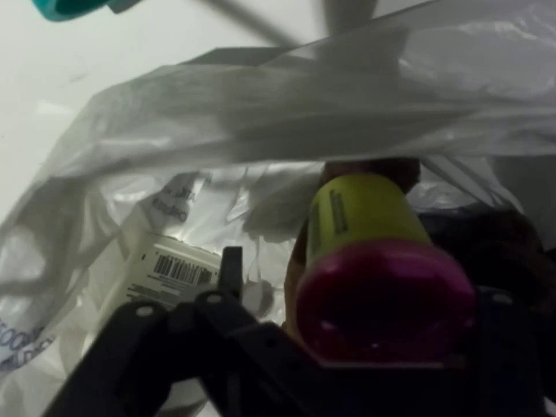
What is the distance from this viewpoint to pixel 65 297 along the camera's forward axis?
129mm

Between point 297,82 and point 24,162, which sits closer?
point 297,82

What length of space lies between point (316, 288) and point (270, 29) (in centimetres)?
9.4

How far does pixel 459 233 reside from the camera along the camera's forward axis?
185 millimetres

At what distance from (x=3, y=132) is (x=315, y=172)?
0.464ft

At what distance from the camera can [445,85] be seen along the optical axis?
14.2 centimetres

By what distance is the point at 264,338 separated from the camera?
9.5cm

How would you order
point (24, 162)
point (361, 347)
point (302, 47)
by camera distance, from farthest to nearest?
point (24, 162), point (302, 47), point (361, 347)

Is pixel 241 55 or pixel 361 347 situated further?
pixel 241 55

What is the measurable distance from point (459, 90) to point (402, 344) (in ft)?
0.269

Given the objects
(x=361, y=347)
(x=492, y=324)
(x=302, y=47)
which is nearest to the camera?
(x=492, y=324)

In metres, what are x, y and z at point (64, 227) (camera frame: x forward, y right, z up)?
(0.124, -0.064, -0.006)

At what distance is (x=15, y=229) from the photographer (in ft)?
0.378

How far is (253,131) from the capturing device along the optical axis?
11.3 cm

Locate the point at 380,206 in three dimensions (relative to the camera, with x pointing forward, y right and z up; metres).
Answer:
(0.138, 0.033, 0.001)

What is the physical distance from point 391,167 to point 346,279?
63 millimetres

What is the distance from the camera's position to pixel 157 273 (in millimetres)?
189

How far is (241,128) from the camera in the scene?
11.3 cm

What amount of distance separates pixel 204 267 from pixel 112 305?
0.049 metres

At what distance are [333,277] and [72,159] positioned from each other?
0.279ft

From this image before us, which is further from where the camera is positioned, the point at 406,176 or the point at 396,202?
the point at 406,176

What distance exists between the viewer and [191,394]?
16.1 centimetres

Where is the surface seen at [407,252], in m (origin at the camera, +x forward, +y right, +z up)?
(0.116, 0.034, -0.012)
